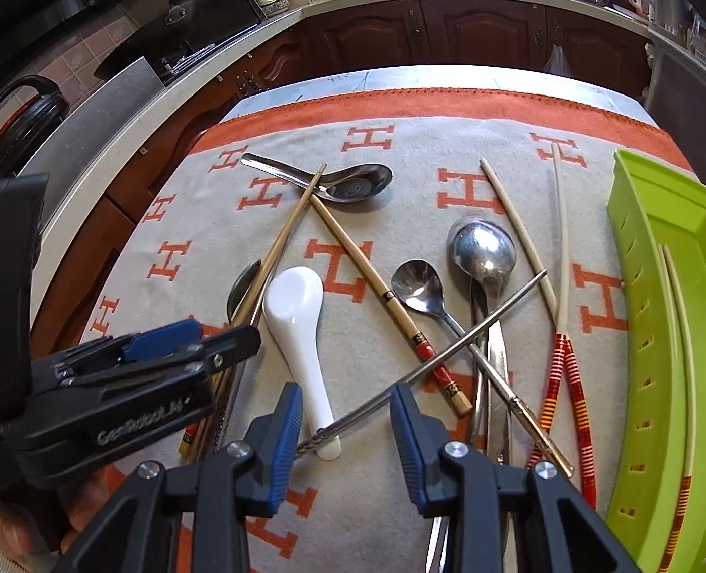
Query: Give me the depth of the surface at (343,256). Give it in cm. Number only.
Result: 19.9
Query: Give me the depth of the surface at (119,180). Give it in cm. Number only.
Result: 33.2
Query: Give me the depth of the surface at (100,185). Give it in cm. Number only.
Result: 29.1
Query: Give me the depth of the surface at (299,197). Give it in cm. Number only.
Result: 24.4
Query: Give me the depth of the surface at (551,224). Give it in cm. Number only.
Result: 17.1
